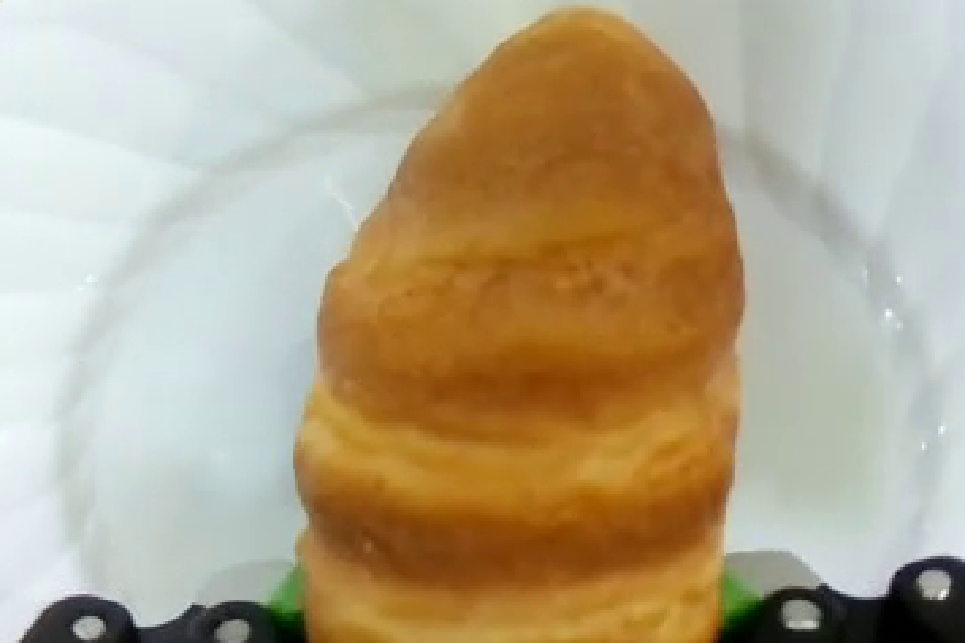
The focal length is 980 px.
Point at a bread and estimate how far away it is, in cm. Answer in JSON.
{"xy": [513, 454], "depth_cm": 9.0}
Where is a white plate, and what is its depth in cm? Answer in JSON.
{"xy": [128, 169], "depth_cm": 13.1}
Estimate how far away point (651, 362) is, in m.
0.089
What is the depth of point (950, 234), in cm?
12.9
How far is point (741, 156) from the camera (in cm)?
13.0
